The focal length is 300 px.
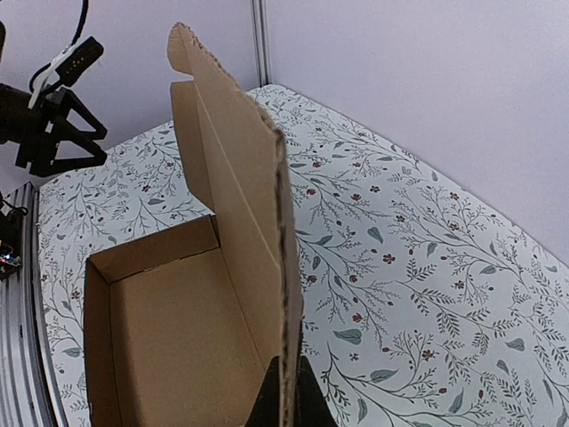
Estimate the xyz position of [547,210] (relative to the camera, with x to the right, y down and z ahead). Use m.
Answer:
(0.416, -0.002, 0.358)

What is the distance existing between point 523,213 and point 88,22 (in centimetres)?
94.8

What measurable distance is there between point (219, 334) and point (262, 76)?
0.76 m

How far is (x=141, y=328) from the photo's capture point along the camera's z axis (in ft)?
1.10

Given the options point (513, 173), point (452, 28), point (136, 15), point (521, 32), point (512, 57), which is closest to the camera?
point (521, 32)

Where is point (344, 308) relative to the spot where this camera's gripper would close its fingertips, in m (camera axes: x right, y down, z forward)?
(0.070, 0.064, 0.258)

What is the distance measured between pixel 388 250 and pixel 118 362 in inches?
15.21

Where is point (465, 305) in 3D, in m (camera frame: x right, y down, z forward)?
(0.234, 0.122, 0.335)

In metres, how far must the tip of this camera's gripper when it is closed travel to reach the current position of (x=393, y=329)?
0.28

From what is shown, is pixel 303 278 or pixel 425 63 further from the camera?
pixel 425 63

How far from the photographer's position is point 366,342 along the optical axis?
12.53 inches

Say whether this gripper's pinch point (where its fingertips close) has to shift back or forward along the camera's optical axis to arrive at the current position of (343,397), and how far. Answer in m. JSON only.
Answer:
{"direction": "back", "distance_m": 0.027}

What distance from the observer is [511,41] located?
0.30 meters

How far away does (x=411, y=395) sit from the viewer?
267 millimetres

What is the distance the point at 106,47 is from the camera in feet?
1.81

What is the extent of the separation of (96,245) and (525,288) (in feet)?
2.22

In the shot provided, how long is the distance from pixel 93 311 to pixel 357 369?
32.2cm

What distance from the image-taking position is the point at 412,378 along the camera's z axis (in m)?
0.28

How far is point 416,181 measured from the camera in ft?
1.65

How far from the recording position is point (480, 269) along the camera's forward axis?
0.37 meters

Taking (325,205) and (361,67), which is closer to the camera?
(325,205)

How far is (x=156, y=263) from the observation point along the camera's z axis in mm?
397

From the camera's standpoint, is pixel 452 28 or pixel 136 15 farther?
pixel 136 15

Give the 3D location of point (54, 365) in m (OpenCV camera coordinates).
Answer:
(-0.312, 0.207, 0.290)

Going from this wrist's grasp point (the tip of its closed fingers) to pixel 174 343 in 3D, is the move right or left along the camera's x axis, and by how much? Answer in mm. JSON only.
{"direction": "left", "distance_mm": 134}

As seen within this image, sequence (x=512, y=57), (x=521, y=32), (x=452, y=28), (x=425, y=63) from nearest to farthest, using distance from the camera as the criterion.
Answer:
(x=521, y=32) → (x=512, y=57) → (x=452, y=28) → (x=425, y=63)

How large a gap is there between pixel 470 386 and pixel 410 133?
45.3 centimetres
